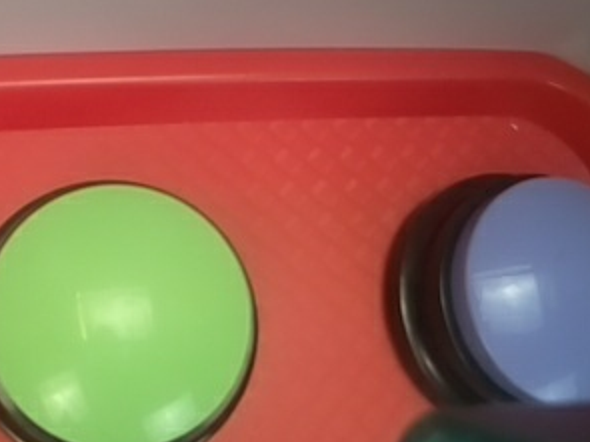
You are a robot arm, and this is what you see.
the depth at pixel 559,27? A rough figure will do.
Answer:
Around 24 cm.
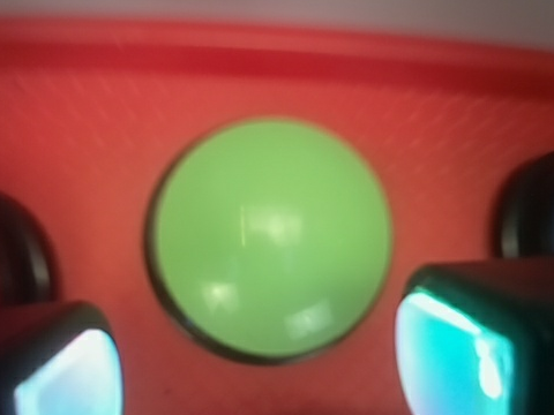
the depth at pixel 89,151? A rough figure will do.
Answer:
Around 14 cm.
